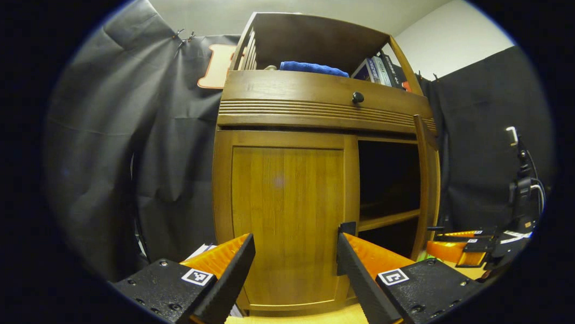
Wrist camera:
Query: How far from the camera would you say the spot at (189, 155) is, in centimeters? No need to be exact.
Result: 61
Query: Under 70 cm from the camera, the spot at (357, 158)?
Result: yes
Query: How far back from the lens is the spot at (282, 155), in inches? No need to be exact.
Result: 11
